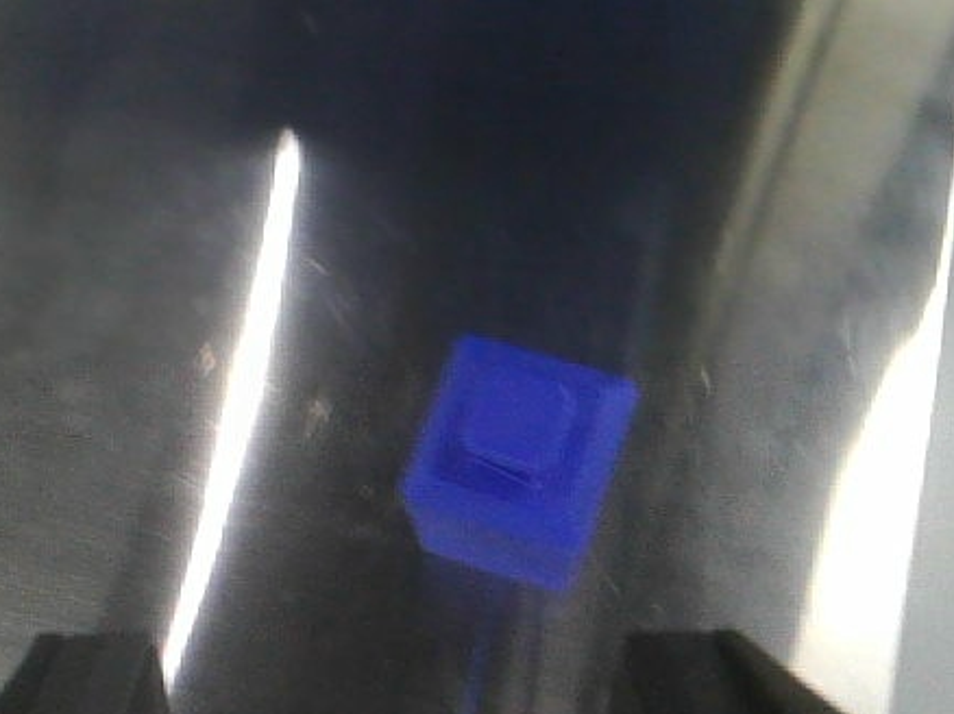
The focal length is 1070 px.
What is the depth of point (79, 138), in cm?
37.9
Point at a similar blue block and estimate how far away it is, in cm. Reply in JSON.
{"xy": [523, 438], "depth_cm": 24.0}
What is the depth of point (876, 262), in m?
0.33
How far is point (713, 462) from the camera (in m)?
0.32
